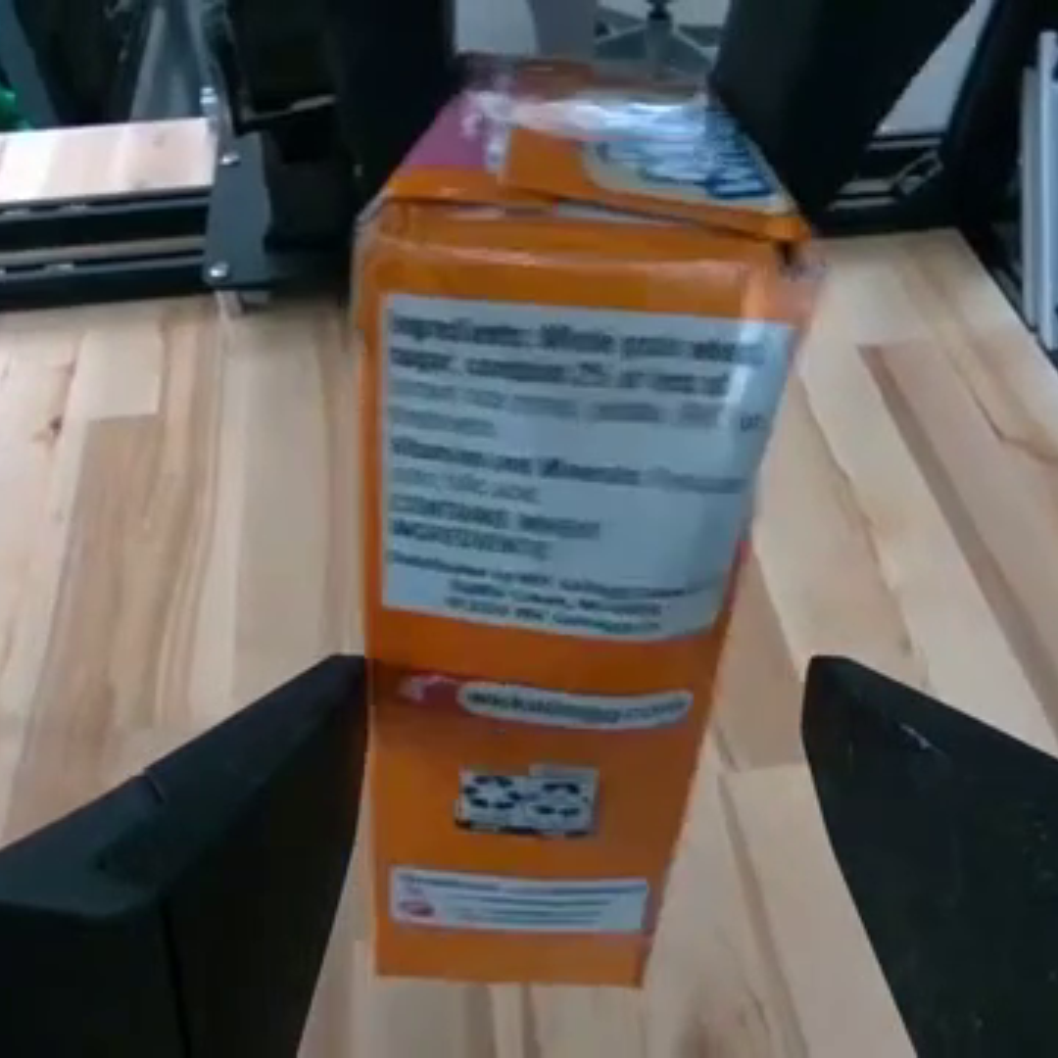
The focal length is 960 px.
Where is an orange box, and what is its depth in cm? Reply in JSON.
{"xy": [586, 268], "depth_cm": 8.0}
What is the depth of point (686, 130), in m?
0.10
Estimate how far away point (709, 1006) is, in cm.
30.0
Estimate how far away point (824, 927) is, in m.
0.31
